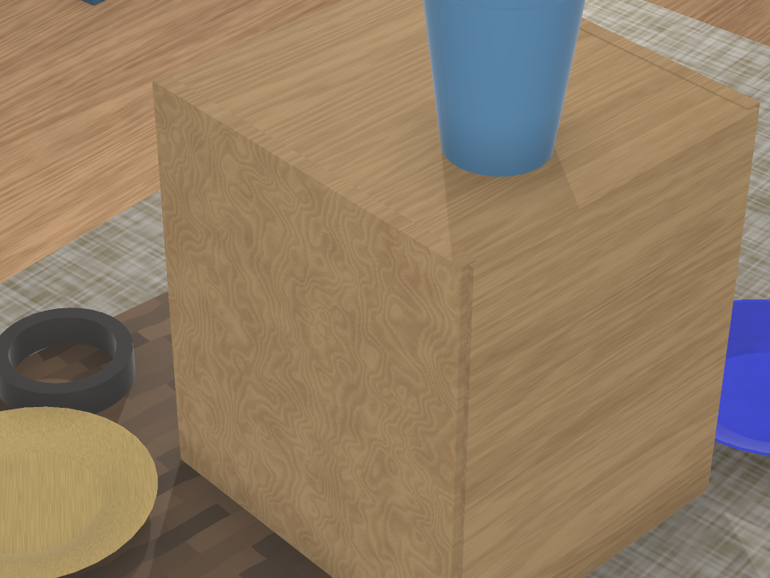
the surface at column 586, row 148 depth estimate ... 1103 mm
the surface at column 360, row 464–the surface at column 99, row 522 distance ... 210 mm
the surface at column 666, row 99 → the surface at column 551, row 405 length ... 191 mm
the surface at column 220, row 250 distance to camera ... 1183 mm
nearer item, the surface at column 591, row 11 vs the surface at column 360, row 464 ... The surface at column 360, row 464
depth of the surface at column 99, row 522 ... 1275 mm
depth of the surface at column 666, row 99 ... 1146 mm
